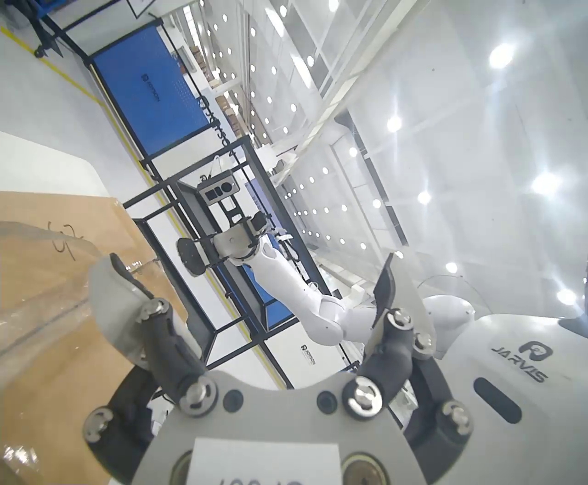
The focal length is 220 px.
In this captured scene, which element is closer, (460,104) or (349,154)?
(460,104)

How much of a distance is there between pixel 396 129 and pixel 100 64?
5.104 m

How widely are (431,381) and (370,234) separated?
268.32 inches

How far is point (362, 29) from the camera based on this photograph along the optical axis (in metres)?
3.355

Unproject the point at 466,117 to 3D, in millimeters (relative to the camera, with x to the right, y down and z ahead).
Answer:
(3177, -2216, 3549)

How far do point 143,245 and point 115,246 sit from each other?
0.071 m

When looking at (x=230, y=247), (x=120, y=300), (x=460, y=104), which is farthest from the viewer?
(x=460, y=104)

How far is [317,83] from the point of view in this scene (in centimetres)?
459.0

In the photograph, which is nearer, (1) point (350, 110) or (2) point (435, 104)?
(2) point (435, 104)

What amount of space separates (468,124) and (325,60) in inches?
113.55

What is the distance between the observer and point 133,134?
266.8cm

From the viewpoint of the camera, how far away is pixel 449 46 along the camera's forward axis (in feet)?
10.343

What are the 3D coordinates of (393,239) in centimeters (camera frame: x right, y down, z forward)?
(301.3, -18.4, 584.8)

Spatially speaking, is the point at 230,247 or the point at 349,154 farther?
the point at 349,154

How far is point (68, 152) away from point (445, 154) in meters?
5.482

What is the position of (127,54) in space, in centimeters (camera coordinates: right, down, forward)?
(-192.5, -239.9, 253.9)

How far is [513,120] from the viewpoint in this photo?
10.112 feet

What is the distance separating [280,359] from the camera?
9.908ft

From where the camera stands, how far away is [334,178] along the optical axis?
641.3 centimetres

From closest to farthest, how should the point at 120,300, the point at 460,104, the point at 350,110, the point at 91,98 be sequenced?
the point at 120,300
the point at 91,98
the point at 460,104
the point at 350,110

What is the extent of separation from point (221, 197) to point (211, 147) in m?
2.772

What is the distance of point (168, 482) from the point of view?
0.146 ft

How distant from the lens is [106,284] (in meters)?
0.081
